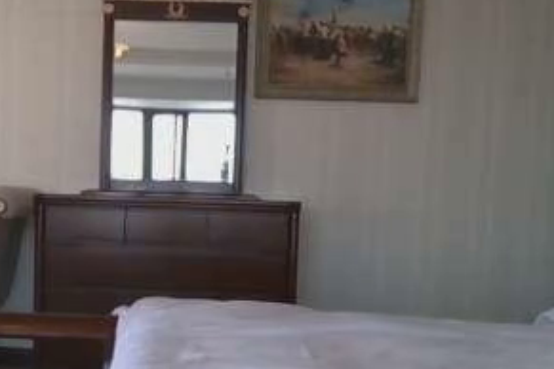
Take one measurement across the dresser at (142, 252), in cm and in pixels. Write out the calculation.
Actual span ≈ 110.9 cm
Edge pixels: (37, 252), (296, 252)
Apparent span = 296 − 37 = 259 px
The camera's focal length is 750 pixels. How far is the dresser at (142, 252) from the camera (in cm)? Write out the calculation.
Depth = focal length × actual span / apparent span = 750 × 110.9 / 259 = 321.1 cm
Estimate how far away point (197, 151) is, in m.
3.621
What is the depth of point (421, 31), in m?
3.584
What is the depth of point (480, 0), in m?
3.573
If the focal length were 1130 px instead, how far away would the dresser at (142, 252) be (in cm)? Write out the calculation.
Depth = focal length × actual span / apparent span = 1130 × 110.9 / 259 = 483.8 cm
